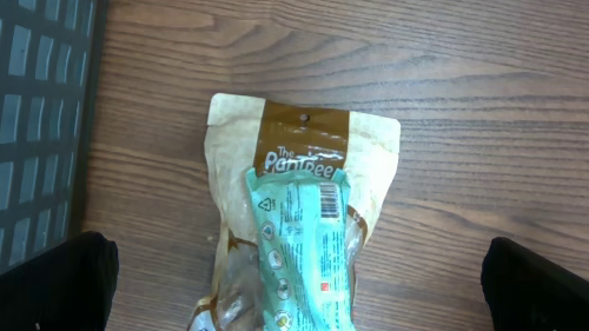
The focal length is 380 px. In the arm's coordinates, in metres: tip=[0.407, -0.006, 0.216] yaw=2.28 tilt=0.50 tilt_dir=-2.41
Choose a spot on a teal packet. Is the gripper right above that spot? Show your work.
Teal packet: pixel (298, 199)
Spot straight below the gripper: (295, 176)
Error right in the image ≈ 0.003 m
Error up in the image ≈ -0.015 m
Image right, in the arm's axes = (cos(yaw), sin(yaw)) = (cos(2.28), sin(2.28)) = (-0.651, 0.759)
Image up, in the arm's axes = (-sin(yaw), cos(yaw)) = (-0.759, -0.651)
Move = error right · image right + error up · image up = 0.003 · (-0.651, 0.759) + (-0.015) · (-0.759, -0.651) = (0.009, 0.012) m
Goal = tip + move = (0.407, -0.006) + (0.009, 0.012) = (0.416, 0.006) m
Length of the move = √(0.009² + 0.012²) = 0.015 m
Lined up (within 0.02 m)? 0.015 < 0.02, so yes
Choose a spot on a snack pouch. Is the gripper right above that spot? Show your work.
Snack pouch: pixel (288, 152)
Spot straight below the gripper: (295, 176)
Error right in the image ≈ -0.006 m
Error up in the image ≈ 0.016 m
Image right, in the arm's axes = (cos(yaw), sin(yaw)) = (cos(2.28), sin(2.28)) = (-0.651, 0.759)
Image up, in the arm's axes = (-sin(yaw), cos(yaw)) = (-0.759, -0.651)
Move = error right · image right + error up · image up = -0.006 · (-0.651, 0.759) + 0.016 · (-0.759, -0.651) = (-0.008, -0.015) m
Goal = tip + move = (0.407, -0.006) + (-0.008, -0.015) = (0.399, -0.021) m
Length of the move = √((-0.008)² + (-0.015)²) = 0.017 m
Lined up (within 0.02 m)? 0.017 < 0.02, so yes
